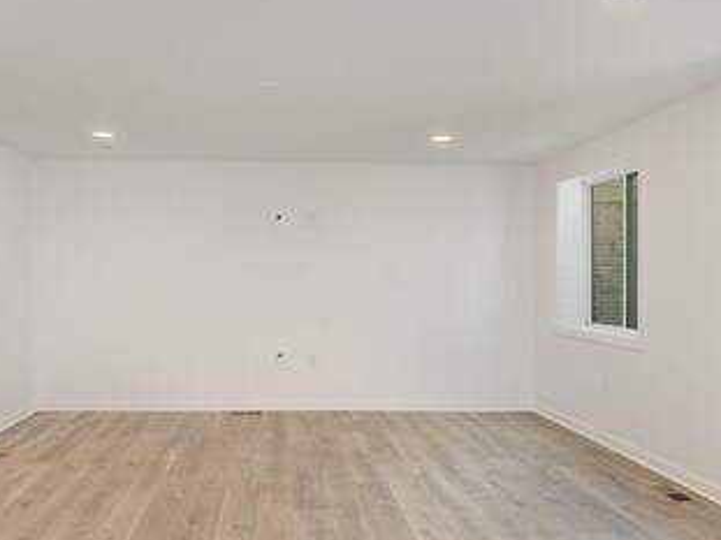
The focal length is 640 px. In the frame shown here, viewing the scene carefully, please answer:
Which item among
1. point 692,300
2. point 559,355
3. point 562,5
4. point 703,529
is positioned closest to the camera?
point 562,5

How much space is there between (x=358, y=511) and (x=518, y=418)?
283 cm

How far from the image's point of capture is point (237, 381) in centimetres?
596

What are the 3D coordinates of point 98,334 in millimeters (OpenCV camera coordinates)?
(-2471, 617, 5799)

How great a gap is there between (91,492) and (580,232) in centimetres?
443

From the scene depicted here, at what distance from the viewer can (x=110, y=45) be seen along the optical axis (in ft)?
9.59

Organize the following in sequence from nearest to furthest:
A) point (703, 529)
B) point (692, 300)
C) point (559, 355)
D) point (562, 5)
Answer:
point (562, 5) < point (703, 529) < point (692, 300) < point (559, 355)

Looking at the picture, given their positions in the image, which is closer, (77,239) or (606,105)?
(606,105)

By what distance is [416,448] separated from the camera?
4.72 m

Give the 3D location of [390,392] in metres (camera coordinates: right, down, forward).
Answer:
(0.27, 1.18, 6.09)

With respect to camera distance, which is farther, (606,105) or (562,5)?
(606,105)

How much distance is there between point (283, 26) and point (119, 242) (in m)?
3.72

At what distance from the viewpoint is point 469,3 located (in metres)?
2.58

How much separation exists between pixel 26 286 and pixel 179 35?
3.81m

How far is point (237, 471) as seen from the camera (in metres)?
4.03

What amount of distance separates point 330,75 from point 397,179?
9.10 ft

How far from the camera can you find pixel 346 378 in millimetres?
6049

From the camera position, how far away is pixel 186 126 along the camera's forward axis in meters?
4.55

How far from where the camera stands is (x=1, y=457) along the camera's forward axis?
4233 millimetres

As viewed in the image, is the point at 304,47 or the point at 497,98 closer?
the point at 304,47

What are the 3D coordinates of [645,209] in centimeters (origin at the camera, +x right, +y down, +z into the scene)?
(193, -40, 453)

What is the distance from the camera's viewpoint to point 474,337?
6189mm

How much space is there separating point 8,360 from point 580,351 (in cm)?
480
